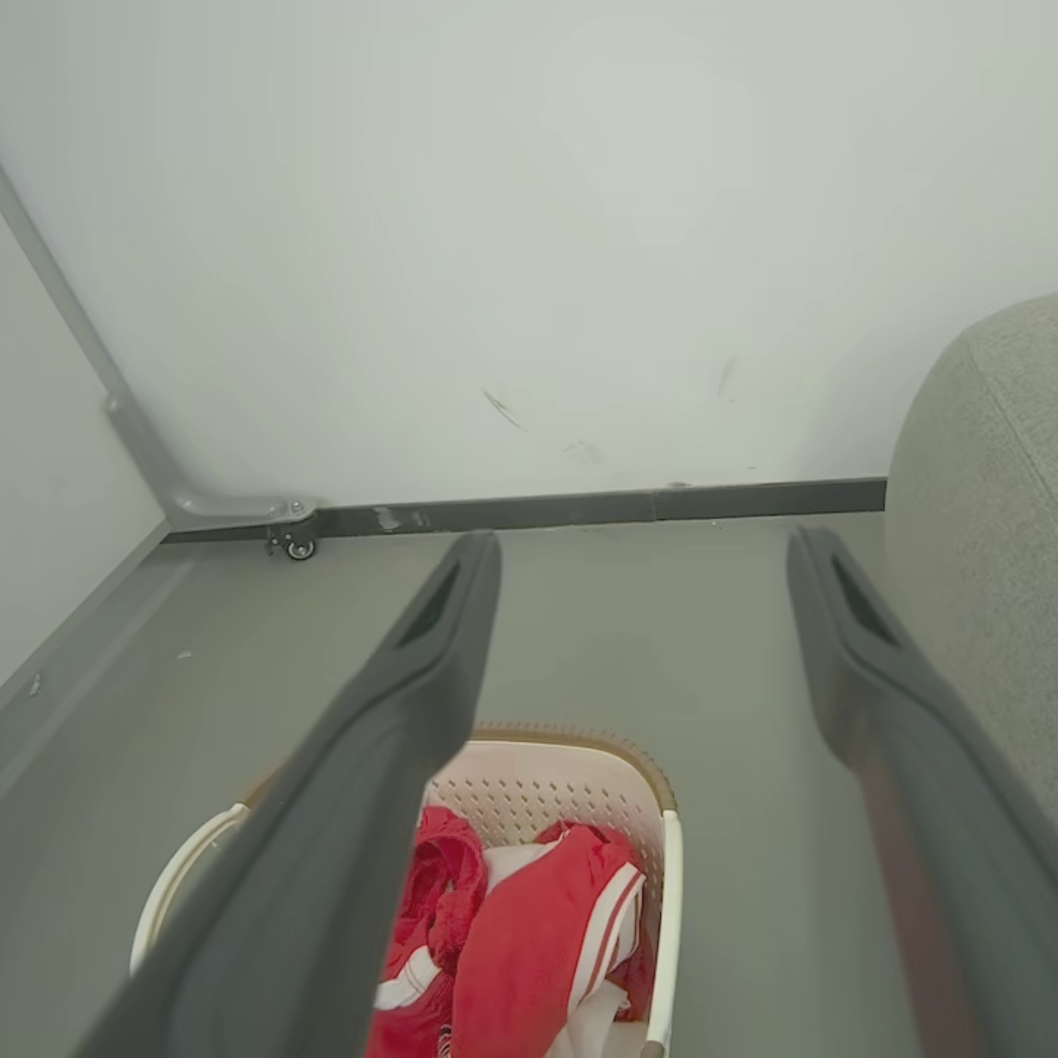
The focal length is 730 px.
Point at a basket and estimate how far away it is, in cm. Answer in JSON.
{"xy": [528, 776], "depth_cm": 54.7}
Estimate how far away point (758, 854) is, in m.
0.59
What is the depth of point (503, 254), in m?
0.75
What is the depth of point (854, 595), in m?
0.10
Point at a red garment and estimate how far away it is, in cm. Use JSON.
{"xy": [554, 927], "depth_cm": 43.4}
